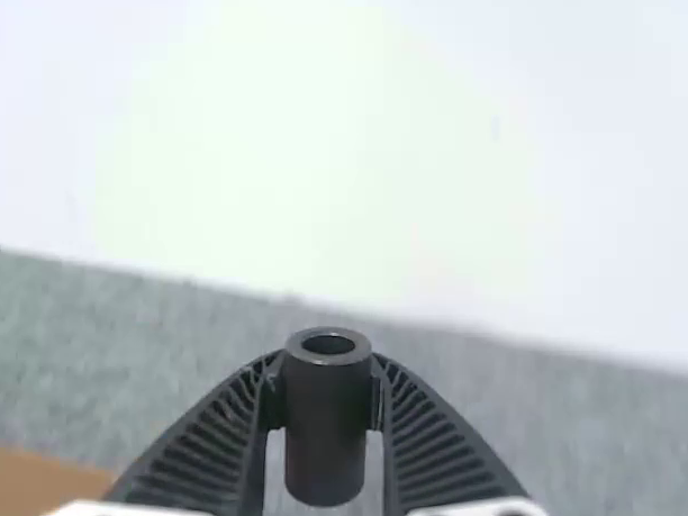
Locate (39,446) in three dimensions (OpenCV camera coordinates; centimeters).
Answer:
(-12.7, 7.9, 21.6)

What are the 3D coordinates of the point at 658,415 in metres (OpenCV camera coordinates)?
(0.177, 0.089, 0.282)

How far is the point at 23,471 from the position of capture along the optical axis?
0.166m

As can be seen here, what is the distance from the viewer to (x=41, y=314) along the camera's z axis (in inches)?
11.09

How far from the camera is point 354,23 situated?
0.241 meters

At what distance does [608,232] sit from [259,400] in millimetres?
250

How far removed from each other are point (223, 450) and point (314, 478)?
32mm

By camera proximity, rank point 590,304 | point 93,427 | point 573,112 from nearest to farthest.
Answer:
point 93,427, point 573,112, point 590,304

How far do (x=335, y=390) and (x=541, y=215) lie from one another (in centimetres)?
21.5

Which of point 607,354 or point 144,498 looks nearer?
point 144,498

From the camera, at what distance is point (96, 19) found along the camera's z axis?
0.813 feet

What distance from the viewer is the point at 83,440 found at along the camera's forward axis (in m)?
0.221

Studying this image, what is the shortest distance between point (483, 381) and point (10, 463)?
0.731 ft

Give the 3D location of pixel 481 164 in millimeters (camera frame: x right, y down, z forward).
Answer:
(74, -50, 270)

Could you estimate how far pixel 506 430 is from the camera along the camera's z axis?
0.849ft

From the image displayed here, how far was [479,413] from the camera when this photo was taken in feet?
0.874

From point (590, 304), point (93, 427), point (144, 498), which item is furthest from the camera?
point (590, 304)

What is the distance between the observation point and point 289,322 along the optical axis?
0.307 meters

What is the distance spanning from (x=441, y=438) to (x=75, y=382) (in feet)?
0.710

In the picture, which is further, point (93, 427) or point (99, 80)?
point (99, 80)

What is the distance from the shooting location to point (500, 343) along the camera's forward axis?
31.7 cm

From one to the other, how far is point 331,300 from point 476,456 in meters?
0.239

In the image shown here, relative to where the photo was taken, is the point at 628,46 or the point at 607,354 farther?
the point at 607,354
